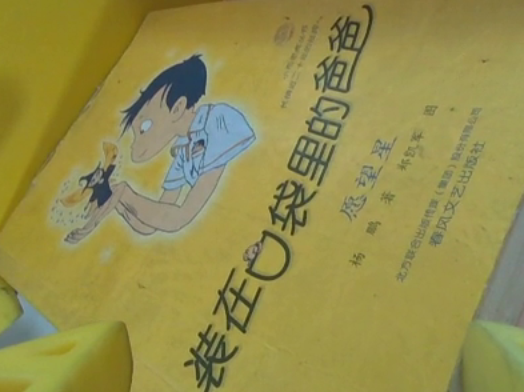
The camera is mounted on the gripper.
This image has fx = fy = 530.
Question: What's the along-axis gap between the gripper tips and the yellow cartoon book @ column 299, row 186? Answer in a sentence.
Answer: Looking down the gripper's axis, the fingertips are behind the yellow cartoon book @ column 299, row 186 by 5.6 cm.

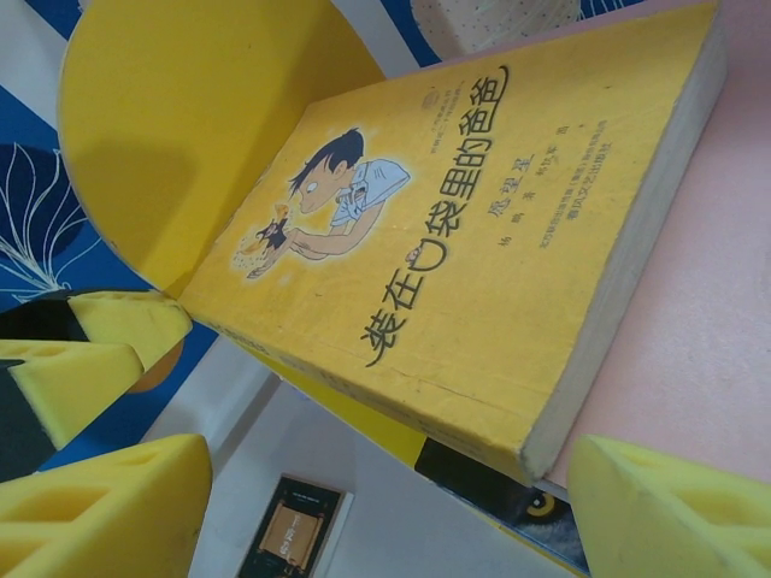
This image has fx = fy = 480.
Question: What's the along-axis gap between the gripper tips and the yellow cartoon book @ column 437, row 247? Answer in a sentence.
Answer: Looking down the gripper's axis, the fingertips are behind the yellow cartoon book @ column 437, row 247 by 6.8 cm.

